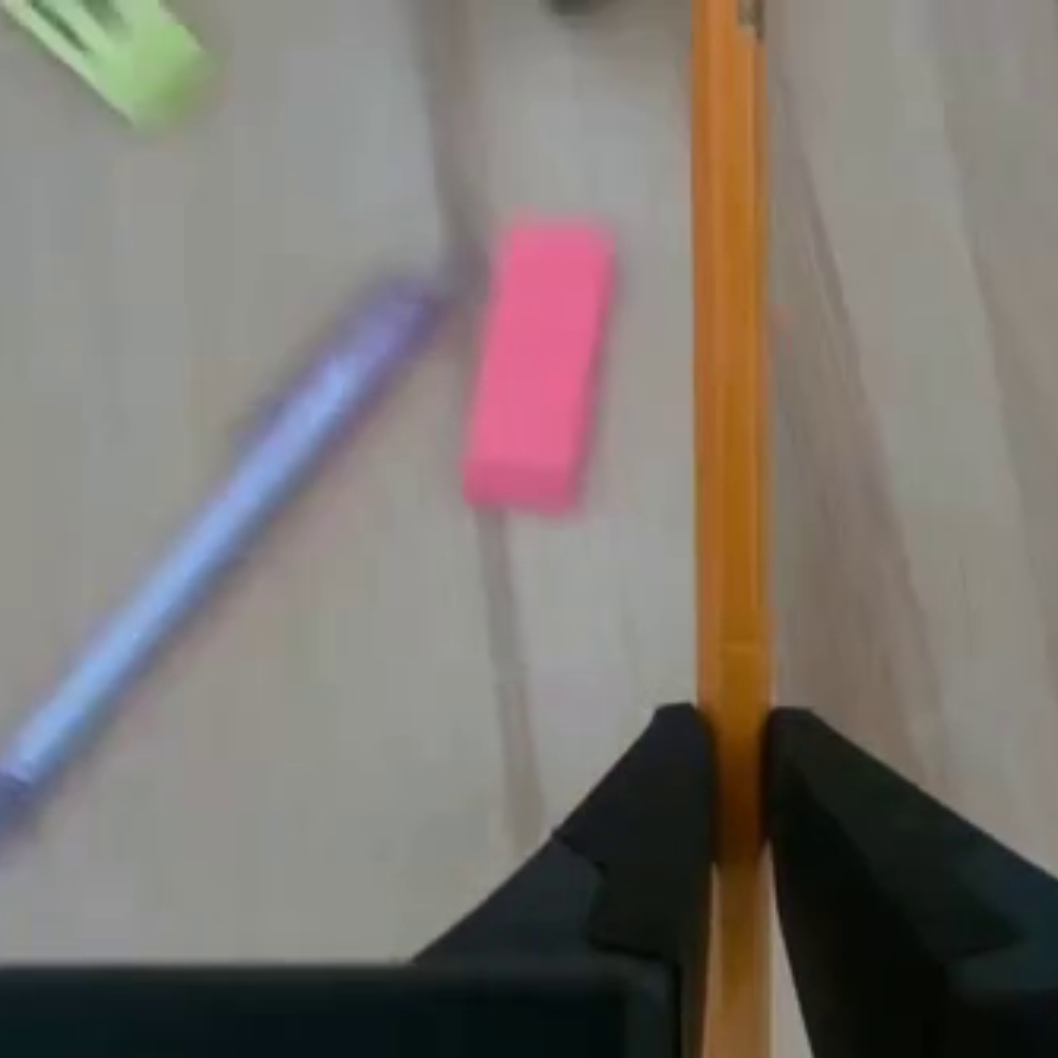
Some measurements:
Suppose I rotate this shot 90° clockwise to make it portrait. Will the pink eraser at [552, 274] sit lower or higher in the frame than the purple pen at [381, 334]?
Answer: lower
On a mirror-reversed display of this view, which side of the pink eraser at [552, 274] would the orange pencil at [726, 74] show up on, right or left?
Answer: left
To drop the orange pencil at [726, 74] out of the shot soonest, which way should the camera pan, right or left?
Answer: left
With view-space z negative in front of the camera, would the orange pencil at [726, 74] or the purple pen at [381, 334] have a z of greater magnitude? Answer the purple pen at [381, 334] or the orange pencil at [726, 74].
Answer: the purple pen
